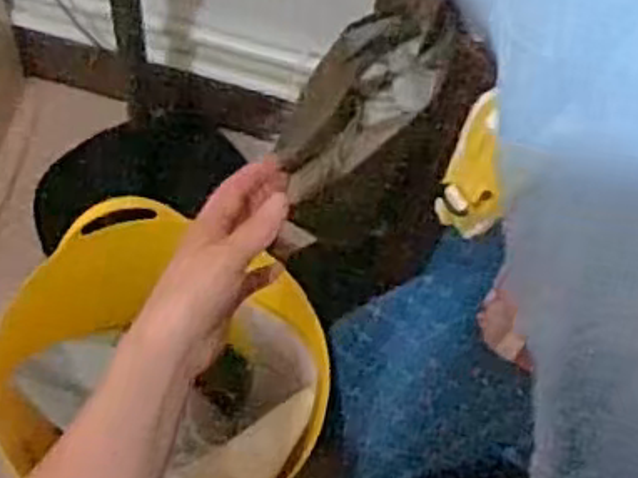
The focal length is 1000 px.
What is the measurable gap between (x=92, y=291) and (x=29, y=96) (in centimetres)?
57.3

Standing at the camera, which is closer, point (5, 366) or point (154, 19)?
point (5, 366)

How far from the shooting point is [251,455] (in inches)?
49.42

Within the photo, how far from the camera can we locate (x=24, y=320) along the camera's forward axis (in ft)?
4.025

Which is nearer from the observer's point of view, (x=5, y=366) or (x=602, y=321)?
(x=602, y=321)

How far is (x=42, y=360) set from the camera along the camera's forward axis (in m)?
1.218

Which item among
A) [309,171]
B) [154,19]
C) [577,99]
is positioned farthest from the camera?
[154,19]

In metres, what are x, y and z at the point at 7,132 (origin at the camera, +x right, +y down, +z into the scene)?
(-0.532, -0.181, 1.689)

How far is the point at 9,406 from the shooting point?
1.182m

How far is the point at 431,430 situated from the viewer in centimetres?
120.1

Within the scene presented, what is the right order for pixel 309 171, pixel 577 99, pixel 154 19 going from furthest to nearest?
pixel 154 19, pixel 309 171, pixel 577 99

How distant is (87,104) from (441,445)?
93.9cm

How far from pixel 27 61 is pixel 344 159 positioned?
73.3 cm

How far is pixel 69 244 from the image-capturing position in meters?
1.270

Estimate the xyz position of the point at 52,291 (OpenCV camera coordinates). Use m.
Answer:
(-0.339, 0.067, 1.250)

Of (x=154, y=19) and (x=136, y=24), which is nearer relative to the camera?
(x=136, y=24)

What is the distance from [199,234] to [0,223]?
121.2 cm

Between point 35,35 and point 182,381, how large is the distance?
3.894ft

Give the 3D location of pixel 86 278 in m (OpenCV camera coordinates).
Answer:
(-0.300, 0.050, 1.269)

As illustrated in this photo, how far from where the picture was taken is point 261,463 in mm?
1249

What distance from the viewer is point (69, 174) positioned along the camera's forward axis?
5.493 ft

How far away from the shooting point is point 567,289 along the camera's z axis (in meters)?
0.418

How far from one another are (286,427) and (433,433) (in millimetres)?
185
